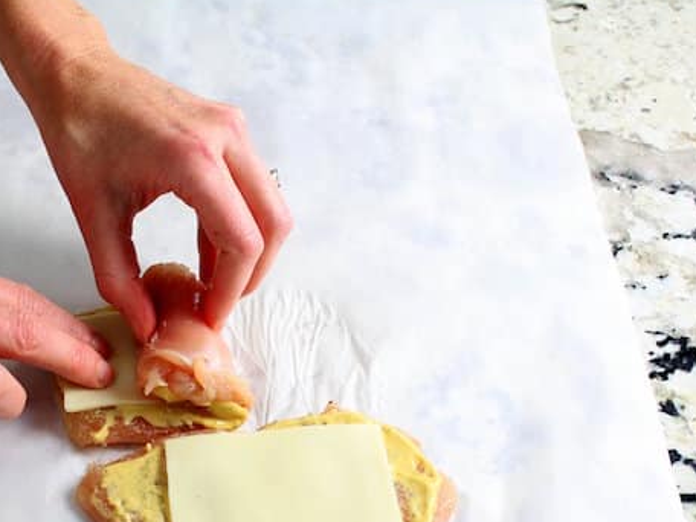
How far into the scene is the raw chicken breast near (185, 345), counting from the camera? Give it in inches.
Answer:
26.7
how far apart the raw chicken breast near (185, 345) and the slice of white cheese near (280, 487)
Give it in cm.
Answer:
7.6
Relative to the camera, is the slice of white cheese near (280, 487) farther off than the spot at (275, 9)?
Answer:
no
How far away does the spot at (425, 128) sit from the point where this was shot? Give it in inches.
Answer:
31.8
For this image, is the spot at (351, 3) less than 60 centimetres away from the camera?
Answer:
no
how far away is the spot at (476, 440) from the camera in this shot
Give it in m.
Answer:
0.697
